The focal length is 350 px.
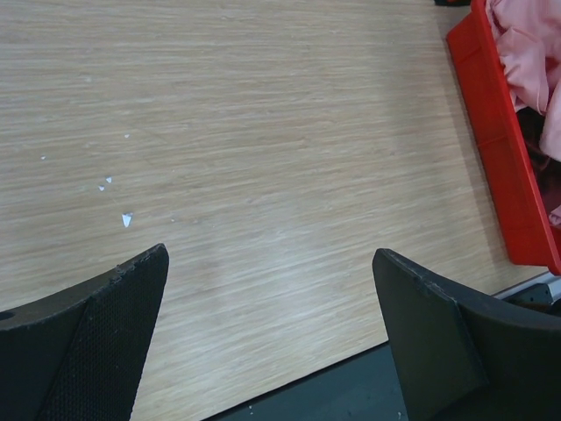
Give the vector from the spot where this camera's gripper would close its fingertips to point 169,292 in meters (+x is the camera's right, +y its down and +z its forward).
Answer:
(-0.114, 0.066, 0.212)

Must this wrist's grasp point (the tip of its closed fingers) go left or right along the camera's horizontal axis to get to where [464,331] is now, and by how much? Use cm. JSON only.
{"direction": "right", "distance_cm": 4.6}

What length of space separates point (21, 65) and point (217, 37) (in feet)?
0.699

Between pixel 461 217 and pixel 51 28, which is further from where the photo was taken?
pixel 461 217

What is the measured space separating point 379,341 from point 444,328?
391 millimetres

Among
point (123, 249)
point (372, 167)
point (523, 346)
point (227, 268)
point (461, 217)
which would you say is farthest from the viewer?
point (461, 217)

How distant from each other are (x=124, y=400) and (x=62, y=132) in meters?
0.330

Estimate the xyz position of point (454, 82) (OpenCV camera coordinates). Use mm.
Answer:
(290, -217, 571)

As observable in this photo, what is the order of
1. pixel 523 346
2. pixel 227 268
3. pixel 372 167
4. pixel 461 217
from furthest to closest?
pixel 461 217
pixel 372 167
pixel 227 268
pixel 523 346

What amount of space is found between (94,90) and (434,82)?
494 mm

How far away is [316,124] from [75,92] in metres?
0.283

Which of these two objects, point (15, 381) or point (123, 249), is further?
point (123, 249)

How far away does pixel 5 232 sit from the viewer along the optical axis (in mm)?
317

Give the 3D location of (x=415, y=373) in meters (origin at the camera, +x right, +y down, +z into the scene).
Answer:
(0.042, 0.051, 0.107)

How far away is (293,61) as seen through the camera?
461mm

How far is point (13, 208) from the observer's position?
12.70 inches

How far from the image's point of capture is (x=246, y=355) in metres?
0.381

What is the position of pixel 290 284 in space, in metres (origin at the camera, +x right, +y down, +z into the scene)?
(0.011, 0.086, 0.412)

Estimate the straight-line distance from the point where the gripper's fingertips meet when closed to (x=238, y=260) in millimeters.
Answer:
251

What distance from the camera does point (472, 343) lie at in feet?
0.250

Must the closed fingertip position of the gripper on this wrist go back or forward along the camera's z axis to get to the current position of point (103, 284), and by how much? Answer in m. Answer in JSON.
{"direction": "back", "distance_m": 0.048}

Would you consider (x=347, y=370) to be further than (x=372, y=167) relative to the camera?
No

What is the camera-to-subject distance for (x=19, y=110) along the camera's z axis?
1.105 feet

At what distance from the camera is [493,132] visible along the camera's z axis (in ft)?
1.731

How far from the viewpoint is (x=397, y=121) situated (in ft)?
1.680

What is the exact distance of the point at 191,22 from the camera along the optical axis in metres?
0.417

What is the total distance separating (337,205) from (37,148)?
0.341m
